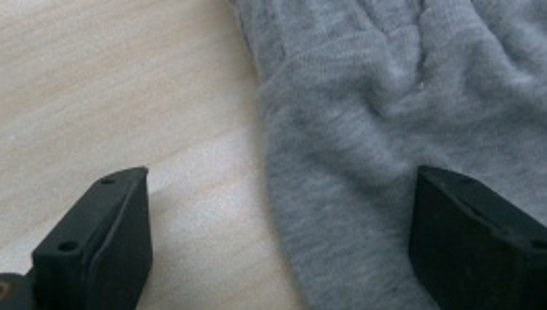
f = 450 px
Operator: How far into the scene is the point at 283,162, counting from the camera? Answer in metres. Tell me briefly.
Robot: About 0.11 m.
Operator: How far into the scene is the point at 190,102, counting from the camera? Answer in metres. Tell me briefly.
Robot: About 0.12 m.
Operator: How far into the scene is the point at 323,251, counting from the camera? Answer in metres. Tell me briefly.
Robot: About 0.11 m.
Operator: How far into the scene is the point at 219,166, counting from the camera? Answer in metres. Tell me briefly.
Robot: About 0.12 m.
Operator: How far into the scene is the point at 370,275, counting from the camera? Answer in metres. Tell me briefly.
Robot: About 0.09 m.
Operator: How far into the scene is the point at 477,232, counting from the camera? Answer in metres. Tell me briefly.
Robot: About 0.07 m.
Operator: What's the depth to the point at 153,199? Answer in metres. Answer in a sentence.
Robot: It's about 0.11 m away.
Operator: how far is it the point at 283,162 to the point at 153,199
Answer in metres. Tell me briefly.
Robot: 0.03 m
